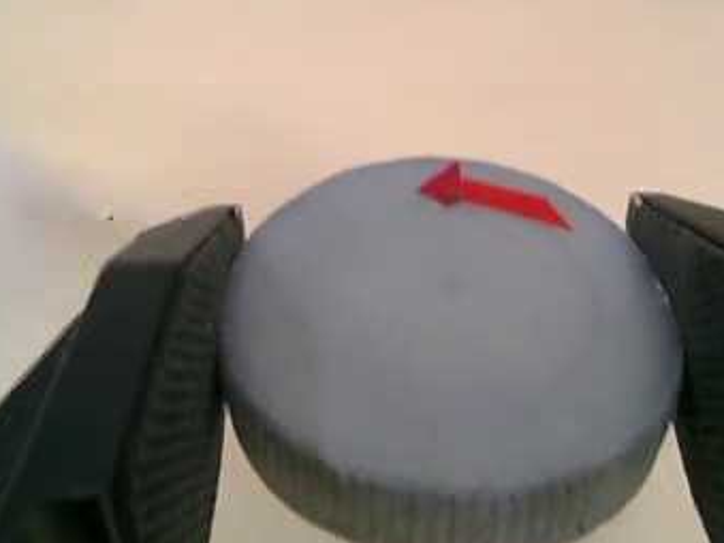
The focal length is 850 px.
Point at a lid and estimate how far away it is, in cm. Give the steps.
Position in the image: (447, 353)
Opposite edges: (223, 337), (678, 385)
Apparent span = sqrt((678 - 223)^2 + (385 - 337)^2) = 458 px
Actual span: about 4.4 cm
Distance = focal length * actual span / apparent span = 850 * 4.4 / 458 = 8.2 cm
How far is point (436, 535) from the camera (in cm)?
6.9
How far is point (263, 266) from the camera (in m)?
0.089
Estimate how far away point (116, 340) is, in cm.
6.7
